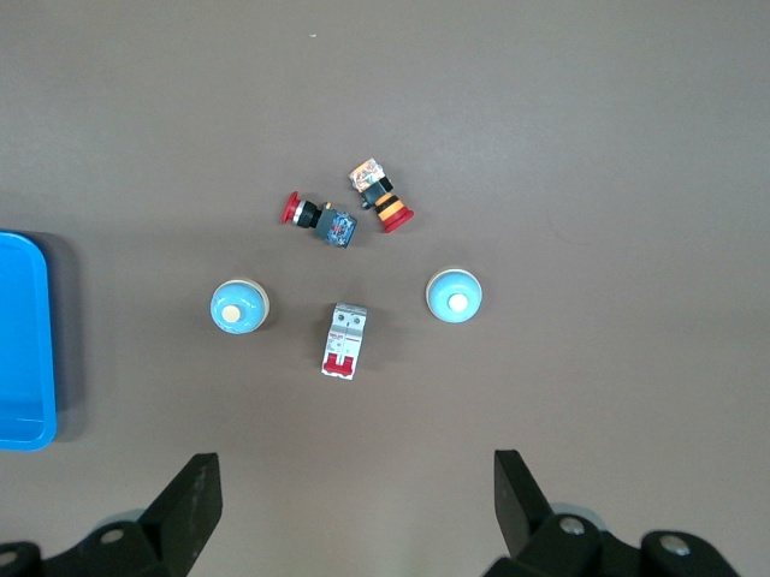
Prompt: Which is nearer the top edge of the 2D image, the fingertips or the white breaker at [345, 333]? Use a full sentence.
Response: The white breaker at [345, 333] is closer to the top edge than the fingertips.

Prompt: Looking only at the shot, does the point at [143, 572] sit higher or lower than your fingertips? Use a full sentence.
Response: The point at [143, 572] is lower in the shot.

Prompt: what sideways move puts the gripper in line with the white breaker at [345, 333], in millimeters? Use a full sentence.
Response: The arm's lateral step to align the jaws with the white breaker at [345, 333] is 31 mm left.

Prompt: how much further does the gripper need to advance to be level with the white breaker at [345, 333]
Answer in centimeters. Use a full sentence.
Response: The axial distance from the jaws to the white breaker at [345, 333] is 33.5 cm.

